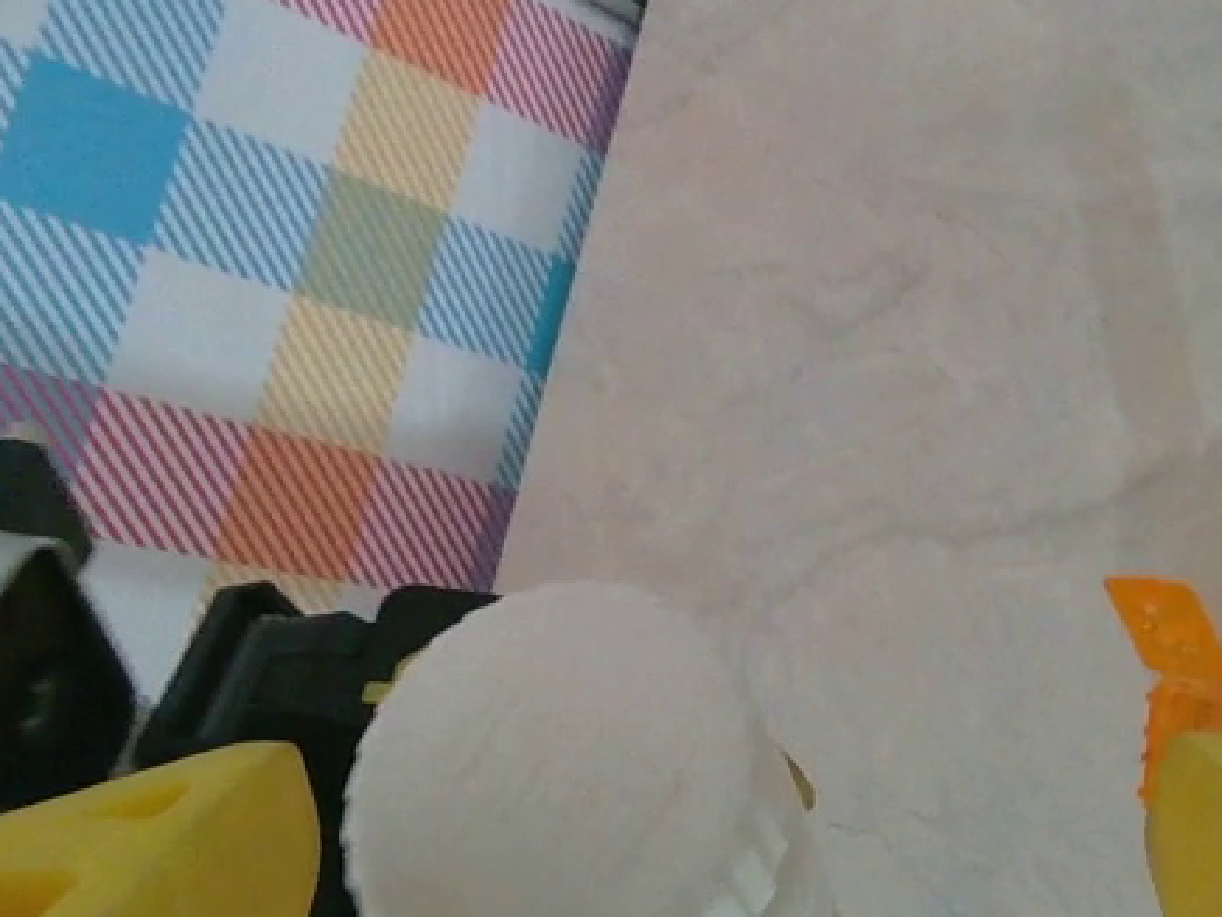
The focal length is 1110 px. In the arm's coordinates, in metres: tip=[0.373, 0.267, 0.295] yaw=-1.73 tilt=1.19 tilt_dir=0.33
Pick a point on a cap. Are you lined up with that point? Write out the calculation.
Cap: at (564, 786)
Going straight down, the gripper lands: right of the image
Error right in the image ≈ -0.018 m
Error up in the image ≈ 0.002 m
Image right, in the arm's axes = (cos(yaw), sin(yaw)) = (cos(-1.73), sin(-1.73)) = (-0.159, -0.987)
Image up, in the arm's axes = (-sin(yaw), cos(yaw)) = (0.987, -0.159)
Move = error right * image right + error up * image up = -0.018 * (-0.159, -0.987) + 0.002 * (0.987, -0.159) = (0.005, 0.017) m
Target = tip + move = (0.373, 0.267) + (0.005, 0.017) = (0.378, 0.284) m
Distance to move = sqrt(0.005^2 + 0.017^2) = 0.018 m
Lined up (within 0.02 m)? 0.018 < 0.02, so yes
